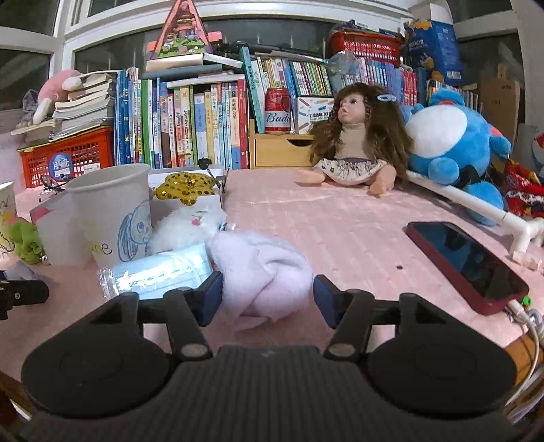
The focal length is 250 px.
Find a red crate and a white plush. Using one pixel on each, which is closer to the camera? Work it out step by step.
Red crate: at (374, 46), depth ≈ 56.8 cm
White plush: at (267, 278), depth ≈ 14.9 cm
Depths: 14.9 < 56.8
Answer: white plush
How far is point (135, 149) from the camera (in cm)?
58.1
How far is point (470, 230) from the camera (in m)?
0.27
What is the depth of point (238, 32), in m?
0.71
